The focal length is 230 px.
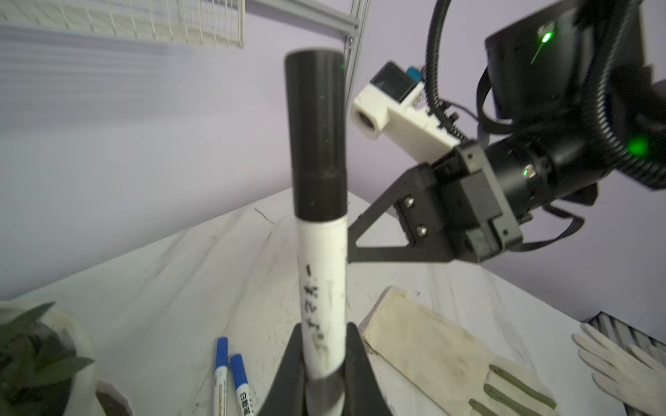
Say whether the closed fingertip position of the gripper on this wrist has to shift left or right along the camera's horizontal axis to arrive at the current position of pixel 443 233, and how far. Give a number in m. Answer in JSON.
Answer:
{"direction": "right", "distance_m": 0.078}

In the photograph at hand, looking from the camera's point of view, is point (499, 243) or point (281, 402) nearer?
point (281, 402)

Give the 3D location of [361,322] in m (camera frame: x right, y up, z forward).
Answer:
(0.055, -0.175, 0.371)

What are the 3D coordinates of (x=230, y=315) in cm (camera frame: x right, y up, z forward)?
(-14.0, -15.0, 34.1)

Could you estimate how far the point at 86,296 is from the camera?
323mm

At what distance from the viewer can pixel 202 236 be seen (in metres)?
0.45

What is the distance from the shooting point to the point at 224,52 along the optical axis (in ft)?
1.32

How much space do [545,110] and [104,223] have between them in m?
0.55

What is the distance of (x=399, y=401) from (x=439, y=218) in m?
0.26

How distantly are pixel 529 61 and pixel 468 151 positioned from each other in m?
0.08

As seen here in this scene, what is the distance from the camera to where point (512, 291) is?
49.2 cm

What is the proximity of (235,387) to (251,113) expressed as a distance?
43.9cm

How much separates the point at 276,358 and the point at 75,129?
15.04 inches

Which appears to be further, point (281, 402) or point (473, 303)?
point (473, 303)

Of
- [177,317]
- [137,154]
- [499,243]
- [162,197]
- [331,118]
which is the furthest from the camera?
[162,197]

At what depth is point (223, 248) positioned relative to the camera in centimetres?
43.9

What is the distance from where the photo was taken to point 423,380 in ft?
1.03

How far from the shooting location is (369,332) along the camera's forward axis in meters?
0.35

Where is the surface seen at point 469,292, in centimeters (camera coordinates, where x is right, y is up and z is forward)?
(28.5, -16.3, 46.5)

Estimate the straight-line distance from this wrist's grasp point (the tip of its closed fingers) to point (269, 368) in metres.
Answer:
0.26

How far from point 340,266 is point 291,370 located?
1.15 inches

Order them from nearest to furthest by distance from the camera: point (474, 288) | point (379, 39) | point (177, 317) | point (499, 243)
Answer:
point (499, 243), point (177, 317), point (474, 288), point (379, 39)

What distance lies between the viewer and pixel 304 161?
0.166 ft

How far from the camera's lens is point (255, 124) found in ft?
1.67

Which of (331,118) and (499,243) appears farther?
(499,243)

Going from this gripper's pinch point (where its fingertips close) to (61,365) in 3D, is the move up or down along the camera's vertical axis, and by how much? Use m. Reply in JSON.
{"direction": "down", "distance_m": 0.038}

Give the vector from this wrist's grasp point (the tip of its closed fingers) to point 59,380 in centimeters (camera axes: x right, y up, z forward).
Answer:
(-15.1, -4.3, 3.9)
